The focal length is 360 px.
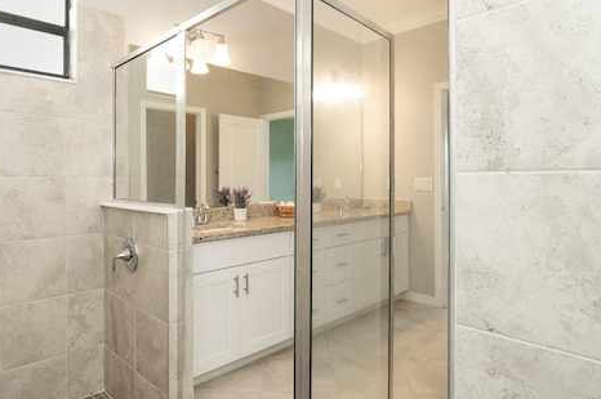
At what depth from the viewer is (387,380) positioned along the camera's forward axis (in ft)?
5.12

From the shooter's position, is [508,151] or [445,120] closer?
[508,151]

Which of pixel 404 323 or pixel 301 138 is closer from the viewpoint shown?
pixel 301 138

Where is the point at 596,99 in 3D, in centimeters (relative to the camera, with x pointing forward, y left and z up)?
(61, -47, 16)

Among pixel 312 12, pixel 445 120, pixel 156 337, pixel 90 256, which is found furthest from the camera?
pixel 90 256

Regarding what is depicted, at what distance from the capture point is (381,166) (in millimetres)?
1279

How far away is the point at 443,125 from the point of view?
0.89 meters

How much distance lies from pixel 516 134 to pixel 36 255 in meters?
2.16

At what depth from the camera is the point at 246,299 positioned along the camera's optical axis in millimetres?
2237

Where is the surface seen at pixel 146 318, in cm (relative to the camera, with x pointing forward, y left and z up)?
(171, 74, -57)

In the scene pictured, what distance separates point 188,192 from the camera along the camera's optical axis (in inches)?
92.8

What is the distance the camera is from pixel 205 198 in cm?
257

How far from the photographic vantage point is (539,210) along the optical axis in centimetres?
68

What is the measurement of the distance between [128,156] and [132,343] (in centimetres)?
101

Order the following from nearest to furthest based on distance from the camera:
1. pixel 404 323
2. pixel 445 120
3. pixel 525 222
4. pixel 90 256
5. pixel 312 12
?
pixel 525 222 < pixel 445 120 < pixel 312 12 < pixel 404 323 < pixel 90 256

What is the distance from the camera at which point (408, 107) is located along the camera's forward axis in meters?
1.10

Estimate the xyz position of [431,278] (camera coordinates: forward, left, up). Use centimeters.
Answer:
(104, -35, -22)

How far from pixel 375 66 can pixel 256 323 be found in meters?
1.72

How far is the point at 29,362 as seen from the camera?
1814 millimetres

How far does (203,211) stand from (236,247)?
54 cm

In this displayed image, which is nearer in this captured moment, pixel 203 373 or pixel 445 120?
pixel 445 120

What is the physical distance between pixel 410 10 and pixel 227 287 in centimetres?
170

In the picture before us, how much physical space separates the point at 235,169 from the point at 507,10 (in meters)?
2.20
